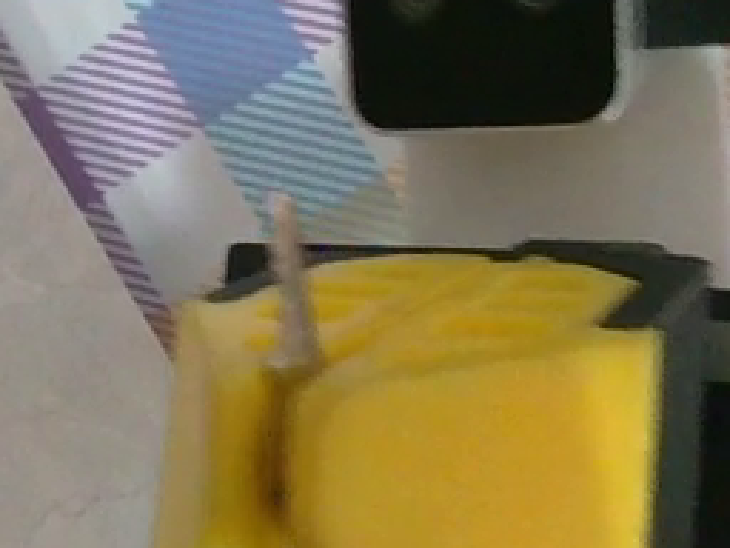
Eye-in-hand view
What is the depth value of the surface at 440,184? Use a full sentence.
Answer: The camera depth at the surface at 440,184 is 0.184 m.
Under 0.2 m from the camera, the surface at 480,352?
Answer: yes
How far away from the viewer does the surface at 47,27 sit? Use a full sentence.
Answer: From the lens, the surface at 47,27 is about 0.751 m away.
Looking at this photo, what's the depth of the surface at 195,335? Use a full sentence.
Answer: The surface at 195,335 has a depth from the camera of 0.108 m.
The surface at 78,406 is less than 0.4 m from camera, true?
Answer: no
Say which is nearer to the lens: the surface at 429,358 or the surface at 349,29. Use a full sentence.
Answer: Looking at the surface at 429,358 and the surface at 349,29, the camera sits closer to the surface at 429,358.
